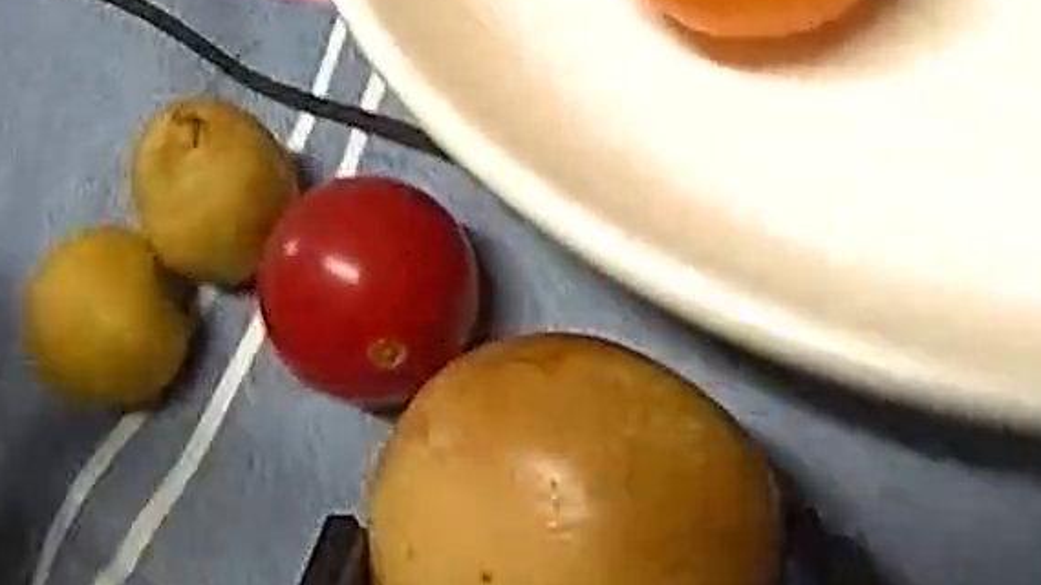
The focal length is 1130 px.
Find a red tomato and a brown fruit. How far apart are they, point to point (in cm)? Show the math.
Red tomato: at (370, 287), depth: about 14.1 cm
Brown fruit: at (577, 540), depth: about 10.1 cm
Offset across the image: about 3.4 cm
Depth offset = 14.1 - 10.1 = 4.0 cm
Distance = sqrt(offset across the image^2 + depth offset^2) = sqrt(3.4^2 + 4.0^2) = 5.2 cm
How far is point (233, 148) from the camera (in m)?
0.161
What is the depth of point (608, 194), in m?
0.133
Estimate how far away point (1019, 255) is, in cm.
14.0
